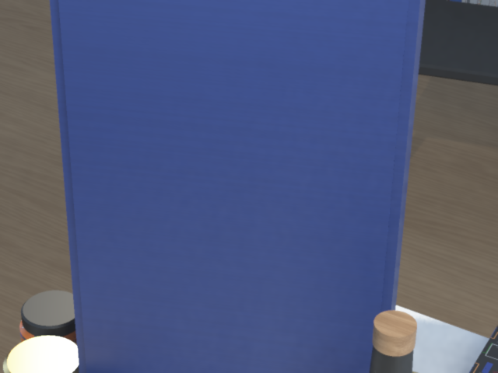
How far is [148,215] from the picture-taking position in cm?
96.2

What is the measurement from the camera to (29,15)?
424.0 cm

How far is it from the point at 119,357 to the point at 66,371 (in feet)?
0.204

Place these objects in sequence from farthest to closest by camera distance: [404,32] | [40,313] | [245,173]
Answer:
1. [40,313]
2. [245,173]
3. [404,32]

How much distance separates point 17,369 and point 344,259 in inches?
12.91

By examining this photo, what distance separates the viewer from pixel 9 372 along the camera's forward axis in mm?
1076

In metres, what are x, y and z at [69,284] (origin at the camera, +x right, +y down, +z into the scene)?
(-0.430, 0.236, 2.887)

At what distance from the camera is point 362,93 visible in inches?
34.36

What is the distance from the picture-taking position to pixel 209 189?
36.99 inches

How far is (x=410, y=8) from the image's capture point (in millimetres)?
836

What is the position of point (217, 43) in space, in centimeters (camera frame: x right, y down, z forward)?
(-2.3, -10.4, 87.3)

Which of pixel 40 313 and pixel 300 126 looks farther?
pixel 40 313

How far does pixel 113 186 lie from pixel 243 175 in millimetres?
107

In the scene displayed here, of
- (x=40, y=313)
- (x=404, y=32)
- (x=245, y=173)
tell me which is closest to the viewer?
(x=404, y=32)

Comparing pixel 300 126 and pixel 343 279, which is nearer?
pixel 300 126

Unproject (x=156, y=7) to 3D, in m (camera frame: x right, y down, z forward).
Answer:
(-0.066, -0.129, 0.866)

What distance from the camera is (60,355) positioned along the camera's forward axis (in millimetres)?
1096

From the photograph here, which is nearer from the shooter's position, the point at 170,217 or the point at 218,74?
the point at 218,74

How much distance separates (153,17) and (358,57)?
0.151 meters

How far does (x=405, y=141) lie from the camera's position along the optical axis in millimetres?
891

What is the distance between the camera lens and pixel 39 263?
2959mm

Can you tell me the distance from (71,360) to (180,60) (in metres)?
0.343

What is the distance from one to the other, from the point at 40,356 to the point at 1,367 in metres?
1.588
